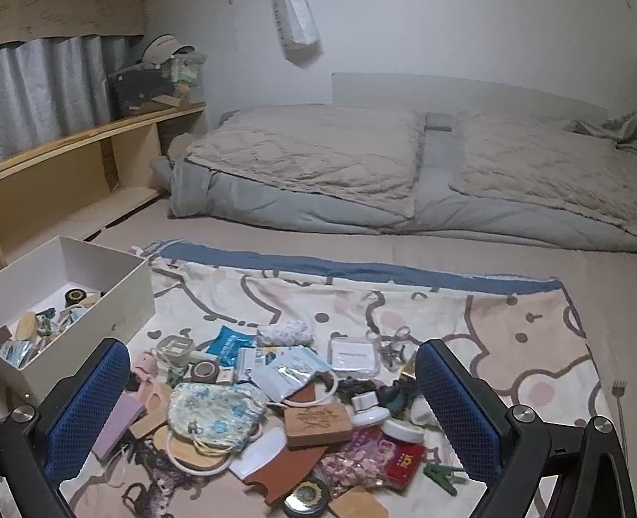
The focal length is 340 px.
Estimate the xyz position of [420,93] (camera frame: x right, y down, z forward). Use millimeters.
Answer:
(386, -585, 1078)

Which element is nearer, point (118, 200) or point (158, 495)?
point (158, 495)

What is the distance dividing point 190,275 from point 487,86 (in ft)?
3.78

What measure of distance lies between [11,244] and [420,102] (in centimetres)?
147.1

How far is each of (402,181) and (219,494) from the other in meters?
0.81

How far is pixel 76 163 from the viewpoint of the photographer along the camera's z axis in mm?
946

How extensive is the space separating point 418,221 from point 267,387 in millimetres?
617

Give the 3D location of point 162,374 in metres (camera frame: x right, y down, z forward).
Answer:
(-0.229, 0.177, 0.448)

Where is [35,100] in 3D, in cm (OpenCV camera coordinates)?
(-92.0, -52.8, 73.1)

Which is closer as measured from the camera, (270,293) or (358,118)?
(270,293)

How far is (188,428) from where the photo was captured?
0.33 meters

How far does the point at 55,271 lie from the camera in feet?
1.85

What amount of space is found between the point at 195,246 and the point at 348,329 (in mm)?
457

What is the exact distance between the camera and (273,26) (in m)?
1.07

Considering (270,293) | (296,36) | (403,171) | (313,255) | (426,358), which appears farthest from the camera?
(296,36)

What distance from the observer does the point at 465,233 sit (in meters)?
0.84

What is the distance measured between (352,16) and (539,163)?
2.659ft

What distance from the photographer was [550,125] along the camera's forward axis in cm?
89.9

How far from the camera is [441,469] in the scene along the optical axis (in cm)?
30.8

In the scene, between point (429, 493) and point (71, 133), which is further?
point (71, 133)

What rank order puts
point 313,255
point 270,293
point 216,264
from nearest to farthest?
point 270,293, point 216,264, point 313,255

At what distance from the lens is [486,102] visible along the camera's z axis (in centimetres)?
102.6

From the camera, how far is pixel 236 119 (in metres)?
1.07
